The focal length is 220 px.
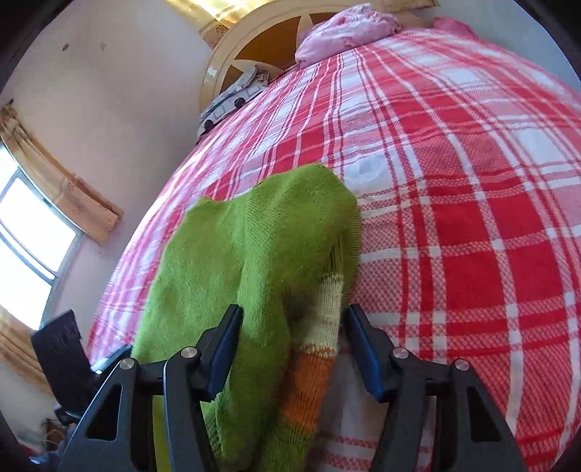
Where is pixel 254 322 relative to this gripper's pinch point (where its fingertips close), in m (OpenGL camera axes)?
(-0.018, 0.004, 0.031)

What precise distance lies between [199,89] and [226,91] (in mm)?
537

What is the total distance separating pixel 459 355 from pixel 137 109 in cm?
259.3

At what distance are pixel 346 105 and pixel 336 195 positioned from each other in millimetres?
238

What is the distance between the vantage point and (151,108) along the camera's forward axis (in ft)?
4.924

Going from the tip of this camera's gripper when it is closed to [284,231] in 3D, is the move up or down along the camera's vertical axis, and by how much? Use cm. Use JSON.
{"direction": "up", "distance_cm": 4.6}

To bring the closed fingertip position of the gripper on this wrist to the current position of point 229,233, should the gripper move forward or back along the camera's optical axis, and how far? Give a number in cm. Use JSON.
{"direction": "forward", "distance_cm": 5.2}

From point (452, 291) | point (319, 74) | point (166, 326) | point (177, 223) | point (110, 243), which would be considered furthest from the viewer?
point (110, 243)

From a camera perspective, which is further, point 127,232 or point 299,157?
point 127,232

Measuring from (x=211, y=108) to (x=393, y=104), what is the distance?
4.631ft

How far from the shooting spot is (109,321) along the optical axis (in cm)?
46.0

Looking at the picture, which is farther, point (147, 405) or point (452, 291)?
point (452, 291)

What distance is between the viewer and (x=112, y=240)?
1341mm

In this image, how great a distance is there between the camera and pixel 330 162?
0.212m

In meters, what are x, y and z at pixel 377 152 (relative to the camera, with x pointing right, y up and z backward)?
(0.077, 0.089, -0.179)

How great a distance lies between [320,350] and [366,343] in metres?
0.021

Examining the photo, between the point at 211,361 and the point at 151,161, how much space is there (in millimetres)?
2214

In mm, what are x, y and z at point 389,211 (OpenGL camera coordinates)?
(66, 26, -140)

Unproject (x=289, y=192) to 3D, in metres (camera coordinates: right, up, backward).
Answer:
(-0.002, 0.035, -0.130)

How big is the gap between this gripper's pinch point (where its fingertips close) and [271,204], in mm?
65

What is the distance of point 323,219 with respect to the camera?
4.62 inches

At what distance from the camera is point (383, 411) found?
78 millimetres

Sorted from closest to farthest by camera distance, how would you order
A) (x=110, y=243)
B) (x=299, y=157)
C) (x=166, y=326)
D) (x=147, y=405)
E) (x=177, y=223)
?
(x=147, y=405), (x=166, y=326), (x=299, y=157), (x=177, y=223), (x=110, y=243)

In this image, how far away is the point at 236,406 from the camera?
0.084 metres

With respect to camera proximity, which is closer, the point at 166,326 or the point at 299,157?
the point at 166,326

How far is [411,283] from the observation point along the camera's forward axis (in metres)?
0.107

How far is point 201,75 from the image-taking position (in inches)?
49.28
